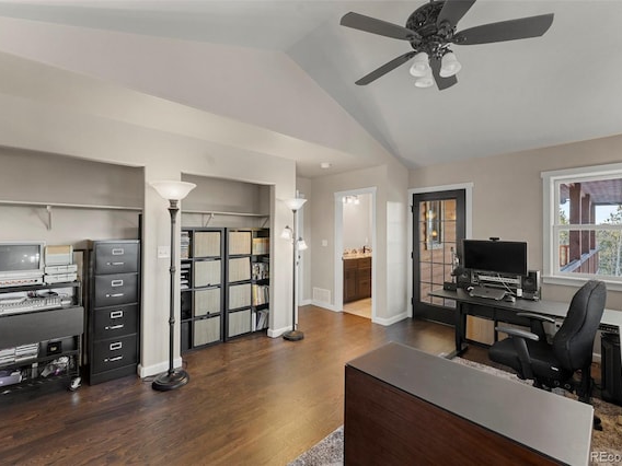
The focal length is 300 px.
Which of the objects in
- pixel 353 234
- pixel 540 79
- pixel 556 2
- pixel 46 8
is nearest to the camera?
pixel 46 8

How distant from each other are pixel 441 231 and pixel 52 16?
15.9ft

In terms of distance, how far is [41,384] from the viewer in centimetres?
259

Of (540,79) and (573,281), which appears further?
(573,281)

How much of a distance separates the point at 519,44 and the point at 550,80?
60cm

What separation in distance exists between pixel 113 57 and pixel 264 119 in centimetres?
126

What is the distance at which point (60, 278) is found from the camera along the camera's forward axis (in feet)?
8.79

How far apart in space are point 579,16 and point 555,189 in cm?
211

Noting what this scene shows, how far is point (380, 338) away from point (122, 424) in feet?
9.80

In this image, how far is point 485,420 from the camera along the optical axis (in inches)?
41.3

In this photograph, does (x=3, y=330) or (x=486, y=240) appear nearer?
(x=3, y=330)

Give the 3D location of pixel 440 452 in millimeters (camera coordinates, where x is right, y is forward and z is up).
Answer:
(482, 1106, -813)

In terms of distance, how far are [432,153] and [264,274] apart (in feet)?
10.0

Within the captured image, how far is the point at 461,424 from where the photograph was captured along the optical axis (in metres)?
1.06

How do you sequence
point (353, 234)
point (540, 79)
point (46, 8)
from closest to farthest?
point (46, 8), point (540, 79), point (353, 234)

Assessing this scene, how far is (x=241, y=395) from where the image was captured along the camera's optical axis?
8.74ft

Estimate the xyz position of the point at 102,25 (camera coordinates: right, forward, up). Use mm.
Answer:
(-1383, 1985, 1377)

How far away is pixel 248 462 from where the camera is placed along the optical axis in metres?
1.91

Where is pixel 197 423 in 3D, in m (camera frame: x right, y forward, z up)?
(-0.86, 2.27, -1.45)

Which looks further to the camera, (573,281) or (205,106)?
(573,281)

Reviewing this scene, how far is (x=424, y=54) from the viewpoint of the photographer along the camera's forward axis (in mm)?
2056

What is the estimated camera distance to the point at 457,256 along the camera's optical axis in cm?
421

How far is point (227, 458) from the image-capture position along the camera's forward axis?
1.94m
